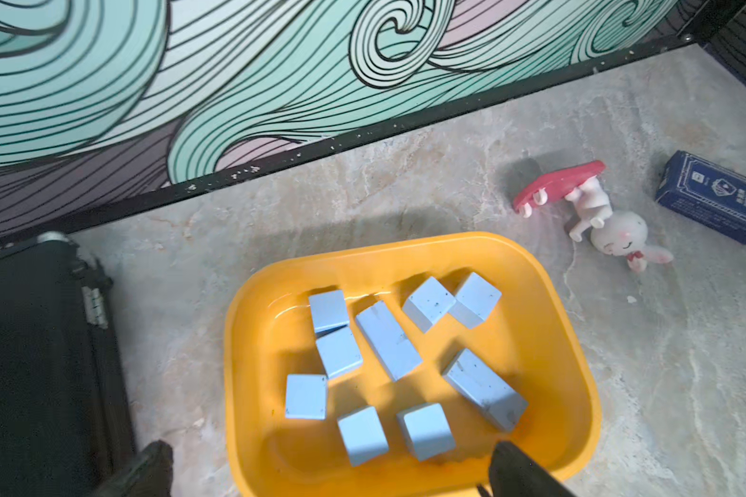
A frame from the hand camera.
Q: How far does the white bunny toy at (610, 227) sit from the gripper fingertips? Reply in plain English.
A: The separation between the fingertips and the white bunny toy at (610, 227) measures 341 mm.
